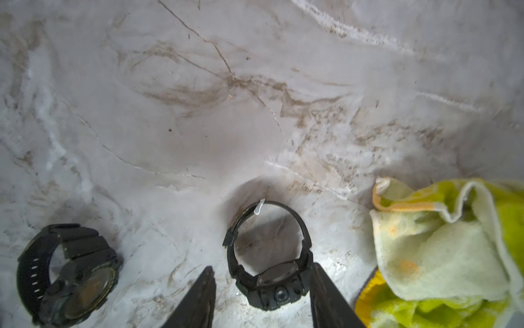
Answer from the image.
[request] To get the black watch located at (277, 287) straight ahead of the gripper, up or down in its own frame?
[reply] down
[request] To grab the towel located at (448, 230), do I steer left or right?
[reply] right
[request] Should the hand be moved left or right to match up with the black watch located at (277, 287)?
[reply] right
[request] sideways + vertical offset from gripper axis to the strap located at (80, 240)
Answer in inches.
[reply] left: 5.8 inches, down: 1.2 inches
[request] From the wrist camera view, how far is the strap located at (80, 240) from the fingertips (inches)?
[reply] 6.3 inches
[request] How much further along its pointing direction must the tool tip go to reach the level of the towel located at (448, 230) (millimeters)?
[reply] 42 millimeters
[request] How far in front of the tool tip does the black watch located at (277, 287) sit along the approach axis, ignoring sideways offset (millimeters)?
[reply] 21 millimeters
